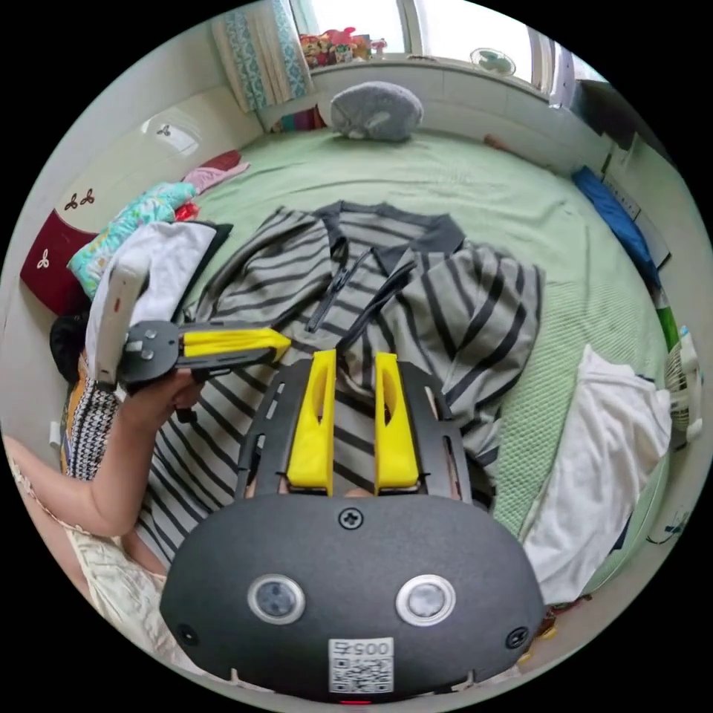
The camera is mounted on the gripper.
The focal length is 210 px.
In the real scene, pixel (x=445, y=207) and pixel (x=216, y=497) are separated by 660mm, point to point.
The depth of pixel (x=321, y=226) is 336mm.
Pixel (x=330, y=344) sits 265mm from the camera.
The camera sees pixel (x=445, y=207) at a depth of 345mm.
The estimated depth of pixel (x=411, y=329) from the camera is 211mm.
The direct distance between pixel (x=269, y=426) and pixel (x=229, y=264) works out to 361mm.
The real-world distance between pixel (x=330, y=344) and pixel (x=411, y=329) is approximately 107mm.
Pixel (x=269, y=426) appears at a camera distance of 74mm.
